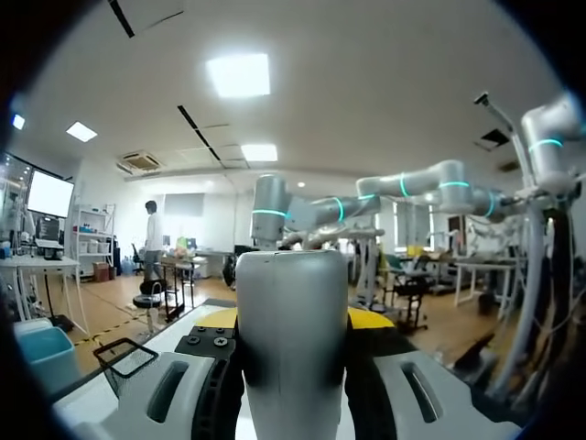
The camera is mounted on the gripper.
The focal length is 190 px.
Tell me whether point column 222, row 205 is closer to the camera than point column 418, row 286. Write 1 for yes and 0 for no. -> 0
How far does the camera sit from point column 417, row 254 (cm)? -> ~393 cm
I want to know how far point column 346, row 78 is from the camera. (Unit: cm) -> ~151 cm
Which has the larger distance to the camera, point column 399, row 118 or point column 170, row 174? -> Point column 170, row 174
